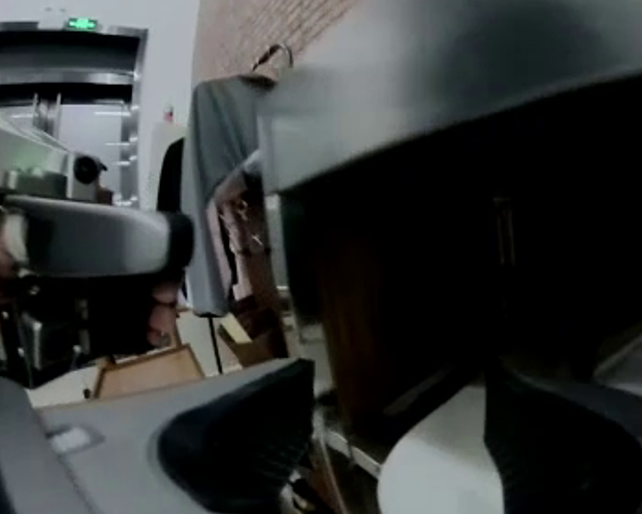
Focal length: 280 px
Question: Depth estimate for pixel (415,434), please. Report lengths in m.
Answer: 0.211 m

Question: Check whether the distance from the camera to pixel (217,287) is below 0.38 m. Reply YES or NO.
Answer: NO

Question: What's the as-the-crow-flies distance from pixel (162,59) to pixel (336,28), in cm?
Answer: 358.3 cm

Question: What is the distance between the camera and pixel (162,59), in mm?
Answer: 2538 mm

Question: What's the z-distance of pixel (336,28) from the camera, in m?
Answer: 0.121 m

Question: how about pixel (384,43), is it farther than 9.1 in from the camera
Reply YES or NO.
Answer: NO

